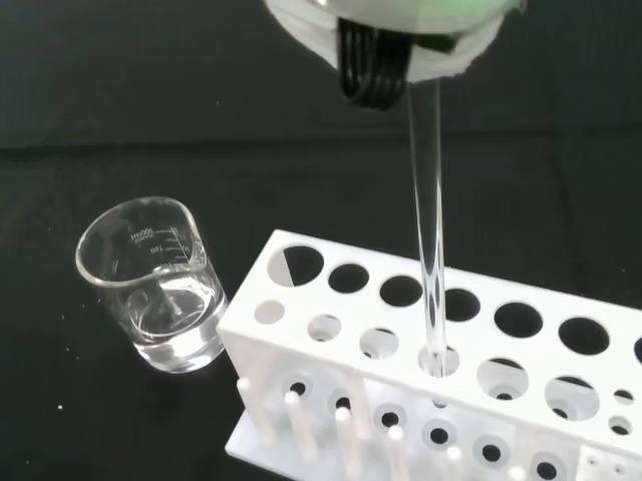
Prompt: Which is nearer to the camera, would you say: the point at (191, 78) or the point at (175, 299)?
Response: the point at (175, 299)

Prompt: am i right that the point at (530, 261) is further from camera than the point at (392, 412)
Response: yes

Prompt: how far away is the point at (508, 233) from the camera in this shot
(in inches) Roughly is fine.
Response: 17 in

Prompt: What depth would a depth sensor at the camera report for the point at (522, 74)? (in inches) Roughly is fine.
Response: 22 in

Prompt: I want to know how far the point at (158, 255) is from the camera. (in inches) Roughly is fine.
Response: 16 in

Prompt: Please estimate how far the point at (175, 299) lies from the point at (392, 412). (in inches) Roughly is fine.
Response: 6 in

